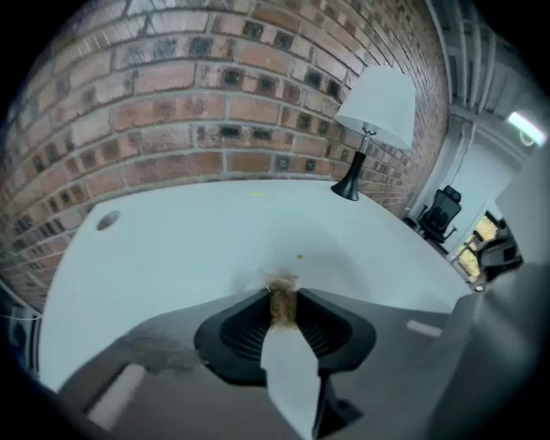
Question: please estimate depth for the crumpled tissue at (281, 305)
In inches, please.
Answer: Roughly 4.0 in

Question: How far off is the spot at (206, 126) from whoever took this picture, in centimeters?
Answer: Roughly 20.9 cm

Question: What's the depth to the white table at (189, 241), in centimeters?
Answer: Roughly 15.2 cm

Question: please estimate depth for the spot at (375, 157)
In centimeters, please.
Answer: Roughly 50.9 cm

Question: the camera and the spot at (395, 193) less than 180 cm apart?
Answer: Yes

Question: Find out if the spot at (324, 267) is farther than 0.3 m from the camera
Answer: No

